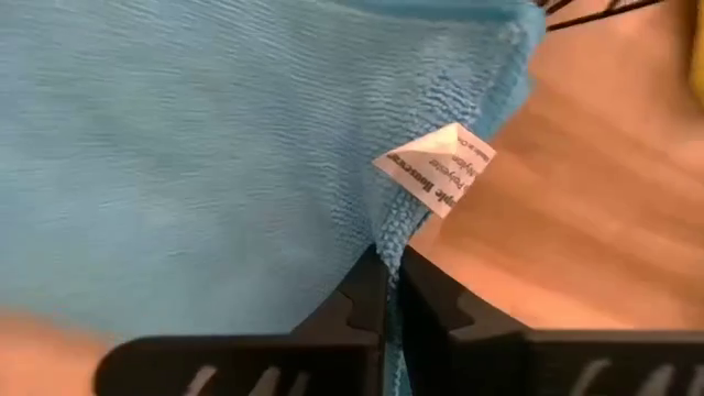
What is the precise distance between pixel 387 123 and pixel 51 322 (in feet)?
0.439

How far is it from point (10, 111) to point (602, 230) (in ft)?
0.771

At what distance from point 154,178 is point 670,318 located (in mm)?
240

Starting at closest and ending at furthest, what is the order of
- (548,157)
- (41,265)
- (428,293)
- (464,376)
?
(464,376)
(428,293)
(41,265)
(548,157)

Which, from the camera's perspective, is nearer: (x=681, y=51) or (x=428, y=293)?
(x=428, y=293)

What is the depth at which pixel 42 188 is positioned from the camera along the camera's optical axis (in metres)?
0.120

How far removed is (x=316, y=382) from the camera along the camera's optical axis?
3.6cm

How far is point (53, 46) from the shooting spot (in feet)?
0.373

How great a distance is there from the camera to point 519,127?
0.152 metres

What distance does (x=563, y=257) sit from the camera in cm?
16.1

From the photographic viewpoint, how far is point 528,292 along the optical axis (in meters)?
0.159

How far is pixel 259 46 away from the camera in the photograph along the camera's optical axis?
0.122m

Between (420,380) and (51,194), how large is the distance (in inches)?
5.21

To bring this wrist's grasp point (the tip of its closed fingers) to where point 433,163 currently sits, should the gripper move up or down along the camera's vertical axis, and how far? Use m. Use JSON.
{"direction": "up", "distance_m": 0.030}

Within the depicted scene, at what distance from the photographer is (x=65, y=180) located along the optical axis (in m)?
0.121

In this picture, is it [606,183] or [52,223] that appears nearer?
[52,223]

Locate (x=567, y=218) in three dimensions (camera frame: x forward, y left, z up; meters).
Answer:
(0.160, -0.095, -0.009)

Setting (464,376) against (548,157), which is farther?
(548,157)

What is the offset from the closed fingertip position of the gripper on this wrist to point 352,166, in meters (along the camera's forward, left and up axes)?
(0.017, 0.012, 0.030)

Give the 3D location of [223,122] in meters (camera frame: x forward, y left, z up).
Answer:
(0.128, 0.047, 0.027)

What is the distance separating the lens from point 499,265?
0.510 feet

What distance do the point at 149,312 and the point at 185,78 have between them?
84 mm

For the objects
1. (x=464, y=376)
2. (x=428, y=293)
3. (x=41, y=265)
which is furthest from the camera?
(x=41, y=265)

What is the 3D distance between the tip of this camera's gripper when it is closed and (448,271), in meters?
0.051

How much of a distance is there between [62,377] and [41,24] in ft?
0.391

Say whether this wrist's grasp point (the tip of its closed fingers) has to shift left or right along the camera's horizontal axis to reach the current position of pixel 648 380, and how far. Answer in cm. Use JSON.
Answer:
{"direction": "right", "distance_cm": 1.9}

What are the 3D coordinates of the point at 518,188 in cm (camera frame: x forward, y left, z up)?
(15.4, -7.0, 0.5)
